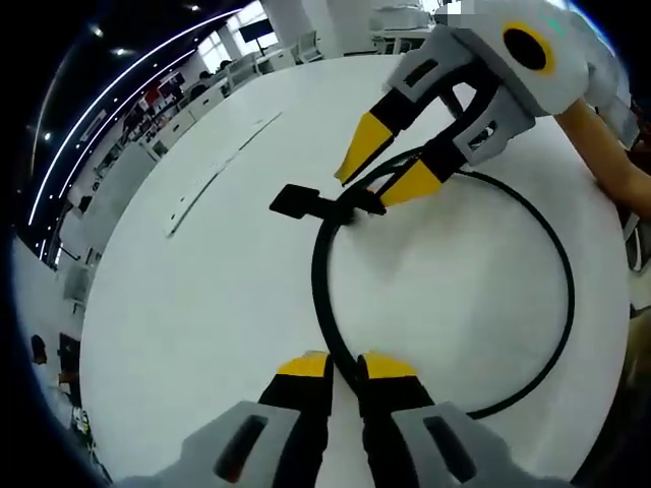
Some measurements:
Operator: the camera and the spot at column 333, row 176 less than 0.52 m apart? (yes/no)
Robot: Yes
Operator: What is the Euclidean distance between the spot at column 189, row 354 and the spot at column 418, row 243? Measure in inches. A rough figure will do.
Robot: 9 in
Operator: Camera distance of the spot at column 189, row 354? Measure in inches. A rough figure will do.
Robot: 6 in
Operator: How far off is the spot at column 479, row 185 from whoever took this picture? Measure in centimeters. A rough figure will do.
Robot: 16 cm
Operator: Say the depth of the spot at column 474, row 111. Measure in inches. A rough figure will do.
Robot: 4 in
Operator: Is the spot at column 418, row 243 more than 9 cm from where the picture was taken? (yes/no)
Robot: Yes
